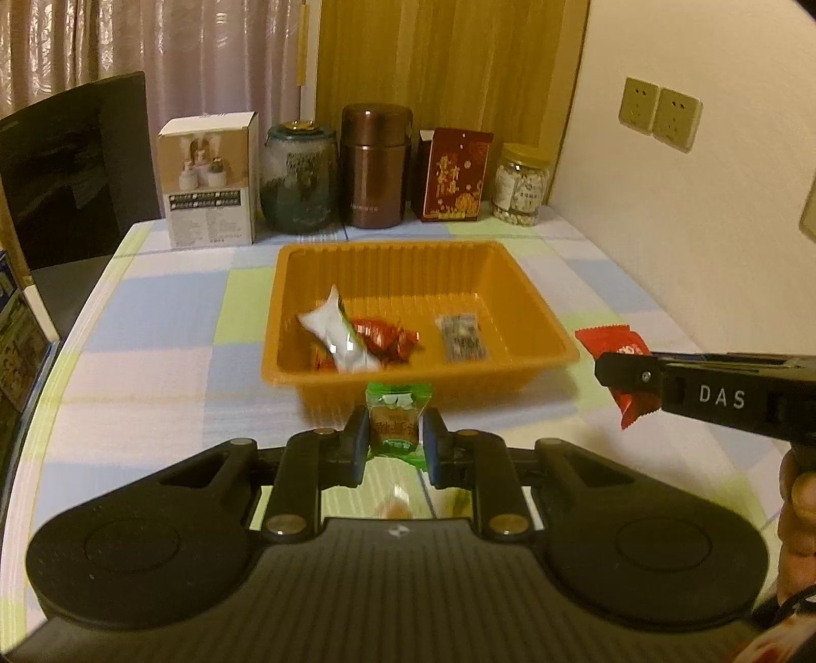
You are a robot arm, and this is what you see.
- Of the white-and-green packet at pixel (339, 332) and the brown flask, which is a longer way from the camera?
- the brown flask
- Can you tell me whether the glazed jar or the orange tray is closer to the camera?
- the orange tray
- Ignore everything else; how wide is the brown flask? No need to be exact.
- about 11 cm
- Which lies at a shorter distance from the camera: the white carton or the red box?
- the white carton
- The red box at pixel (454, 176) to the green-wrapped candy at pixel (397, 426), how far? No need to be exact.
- about 54 cm
